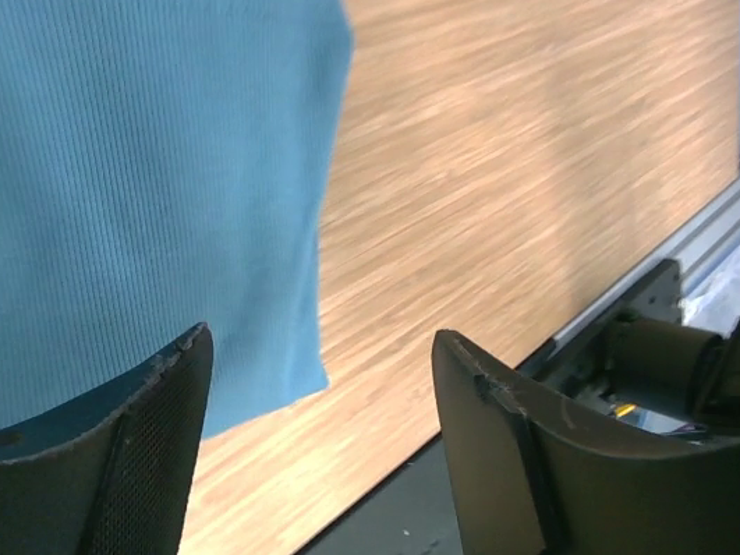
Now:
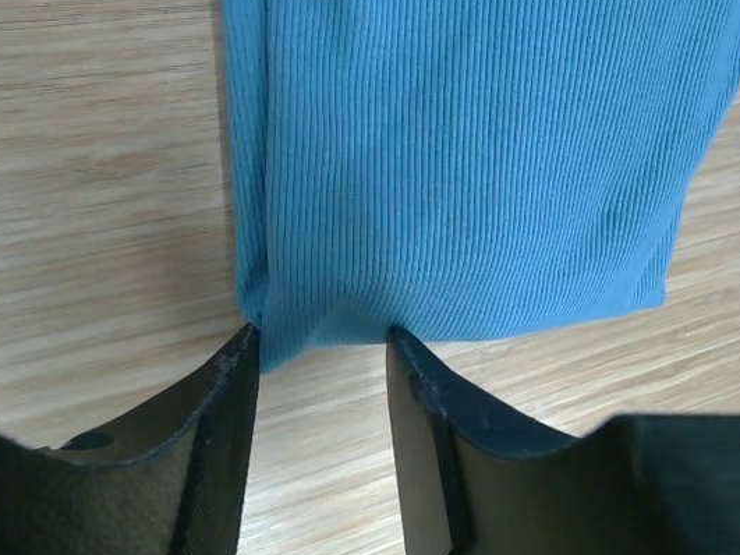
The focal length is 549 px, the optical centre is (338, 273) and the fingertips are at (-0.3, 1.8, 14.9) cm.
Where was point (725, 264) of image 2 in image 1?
[408, 252]
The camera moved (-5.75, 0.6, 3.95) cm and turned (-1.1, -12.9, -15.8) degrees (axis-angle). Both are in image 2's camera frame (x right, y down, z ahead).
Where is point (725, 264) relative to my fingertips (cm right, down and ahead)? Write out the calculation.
Same point in image 1: (408, 252)
Lens distortion: small
With the camera's turn undone = (408, 252) rotated by (1.1, 12.9, 15.8) degrees = (543, 279)
Disparity in x = 543 - 725 = -182 px
Pixels from centre = 543 - 338 = 205 px
Depth = (focal length * move right - pixels from centre * move ahead) / disparity = (549 * (-5.75) - 205 * 3.95) / (-182) = (-3156.75 - 809.75) / (-182) = -3966.5 / (-182) = 21.8 cm
Right of the camera: about 15.6 cm
Down from the camera: about -0.4 cm
From the fingertips = (right, down, depth) - fingertips = (15.6, -0.4, 21.8) - (-0.3, 1.8, 14.9) = (15.9, -2.2, 6.9) cm
Is that point where the fingertips would close? no
